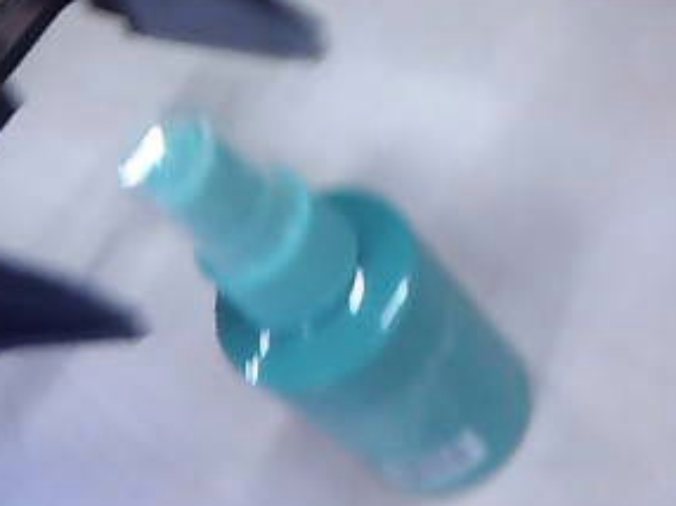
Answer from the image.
Find the lid and give the pixel. It may not be in the frame, in which case answer not visible.
(171, 157)

distance from the spot at (91, 46) to the sprayer near (367, 329)? (in centimeters) Number only. It may not be in the frame, in which case answer not visible.
26

